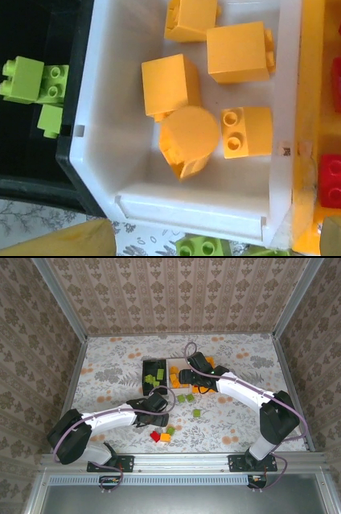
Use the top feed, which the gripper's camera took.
Operator: alignment move for the orange-yellow container at (316, 41)? No need to be exact. Use a full sentence.
Robot: Before approaching the orange-yellow container at (316, 41), the arm must first move 5 cm right and 4 cm up.
Operator: Fingertips to the white container at (195, 202), what's the distance? No need to be exact. Use a full sentence.
Robot: Measured at the fingertips, my distance to the white container at (195, 202) is 10 cm.
Operator: What distance lies between the black container at (2, 17) and the tips of the gripper? No need to be exact. Use a full sentence.
Robot: The gap from the gripper tips to the black container at (2, 17) is around 26 cm.
Operator: How far away does the orange-yellow container at (316, 41) sit from the point where this was shot? No need to be exact. Use a full sentence.
Robot: The orange-yellow container at (316, 41) is at a depth of 15 cm.
